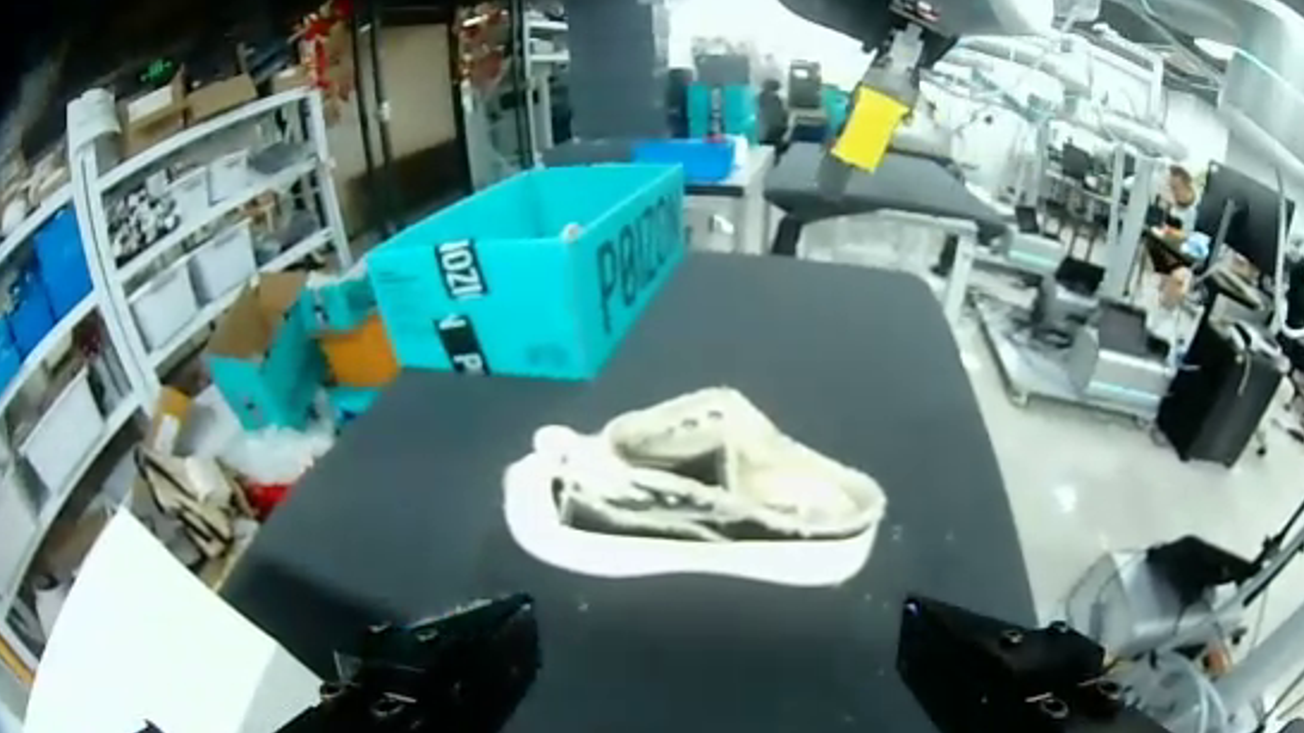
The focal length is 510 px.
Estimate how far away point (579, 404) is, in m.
0.488
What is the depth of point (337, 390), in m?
1.436
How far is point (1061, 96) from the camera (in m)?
1.189
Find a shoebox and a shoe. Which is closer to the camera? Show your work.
Shoebox: at (529, 278), depth ≈ 44.7 cm
Shoe: at (689, 485), depth ≈ 27.4 cm
Compare the depths: 27.4 < 44.7
Closer to the camera: shoe
